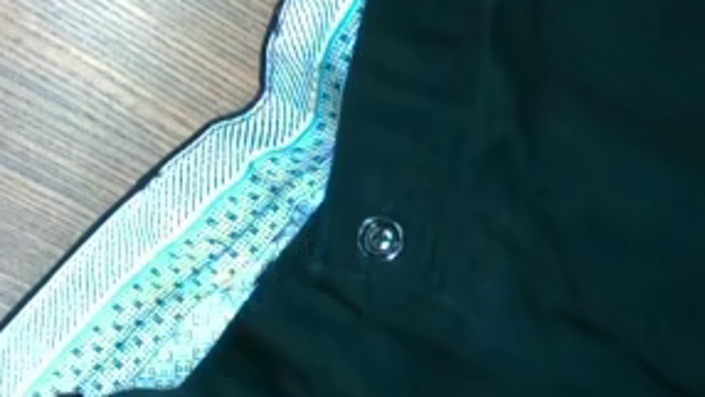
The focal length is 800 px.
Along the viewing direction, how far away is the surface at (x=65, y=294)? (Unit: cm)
28.1 cm

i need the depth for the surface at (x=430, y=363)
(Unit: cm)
28.2 cm

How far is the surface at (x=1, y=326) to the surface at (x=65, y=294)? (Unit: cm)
2.5 cm

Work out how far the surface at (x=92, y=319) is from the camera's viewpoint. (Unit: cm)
28.1 cm

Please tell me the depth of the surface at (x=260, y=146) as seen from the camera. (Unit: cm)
27.7 cm

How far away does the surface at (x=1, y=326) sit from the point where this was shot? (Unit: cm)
28.5 cm

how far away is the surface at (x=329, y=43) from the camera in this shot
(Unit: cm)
27.6 cm

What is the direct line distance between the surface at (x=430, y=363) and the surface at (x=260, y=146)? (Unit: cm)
9.6 cm

